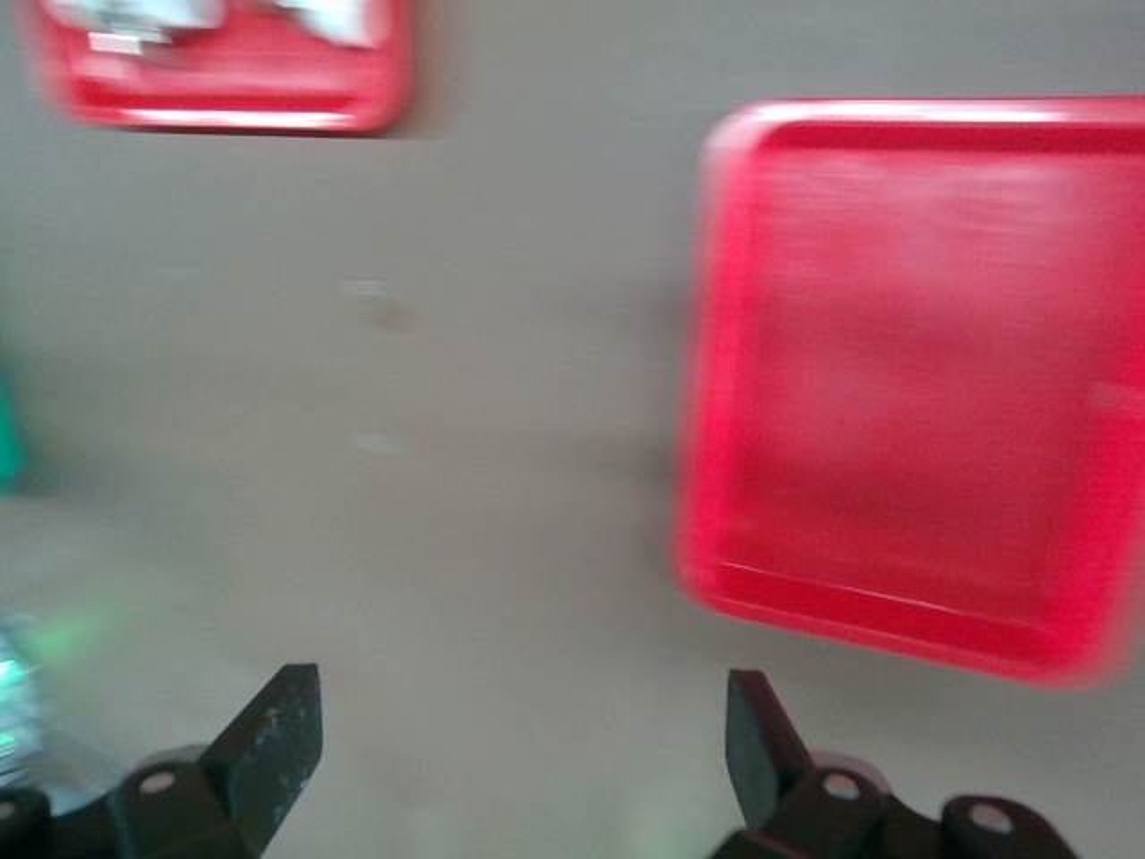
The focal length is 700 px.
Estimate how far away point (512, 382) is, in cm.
53.2
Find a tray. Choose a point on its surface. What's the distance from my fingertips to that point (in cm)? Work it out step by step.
Where the fingertips would meet: at (531, 684), depth: about 16.4 cm
Tray: at (718, 519), depth: about 49.3 cm
Ahead = object depth - fingertip depth = 49.3 - 16.4 = 32.9 cm
Right of the fingertips: about 11.1 cm
Down from the fingertips: about 0.3 cm
Distance = sqrt(ahead^2 + right^2 + down^2) = sqrt(32.9^2 + 11.1^2 + 0.3^2) = 34.7 cm
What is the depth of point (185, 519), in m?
0.723
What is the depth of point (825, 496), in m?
0.471
